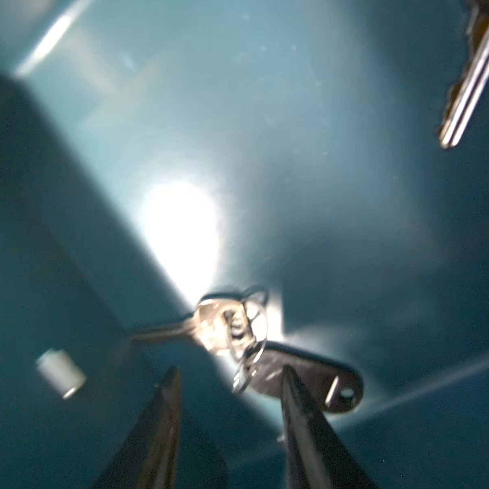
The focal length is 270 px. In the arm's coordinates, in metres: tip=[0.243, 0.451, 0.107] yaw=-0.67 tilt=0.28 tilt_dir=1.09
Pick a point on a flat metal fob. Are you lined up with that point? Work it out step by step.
Flat metal fob: at (312, 377)
Spot straight below the gripper: (226, 352)
Error right in the picture ≈ 0.035 m
Error up in the picture ≈ -0.008 m
Picture right, in the arm's axes = (cos(yaw), sin(yaw)) = (cos(-0.67), sin(-0.67)) = (0.784, -0.621)
Picture up, in the arm's axes = (-sin(yaw), cos(yaw)) = (0.621, 0.784)
Move = error right × picture right + error up × picture up = 0.035 × (0.784, -0.621) + (-0.008) × (0.621, 0.784) = (0.022, -0.028) m
New position = tip + move = (0.243, 0.451) + (0.022, -0.028) = (0.265, 0.423) m
Length of the move = √(0.022² + (-0.028)²) = 0.036 m
Lined up (within 0.02 m)? 0.036 ≥ 0.02, so no
